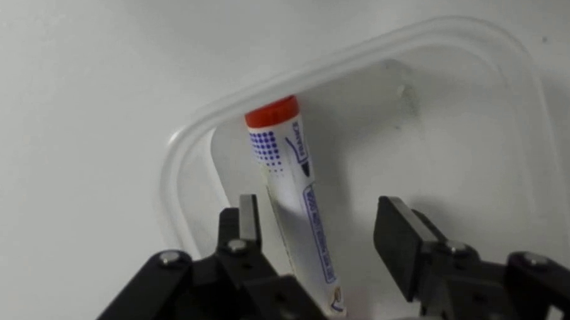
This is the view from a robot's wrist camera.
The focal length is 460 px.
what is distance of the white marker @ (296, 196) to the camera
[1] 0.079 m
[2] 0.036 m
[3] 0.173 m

[3] 0.173 m

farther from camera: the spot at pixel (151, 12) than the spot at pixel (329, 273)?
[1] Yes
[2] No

[2] No

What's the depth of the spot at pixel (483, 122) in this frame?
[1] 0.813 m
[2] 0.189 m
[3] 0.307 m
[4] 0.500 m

[2] 0.189 m

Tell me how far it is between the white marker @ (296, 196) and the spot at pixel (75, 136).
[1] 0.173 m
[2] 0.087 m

[2] 0.087 m

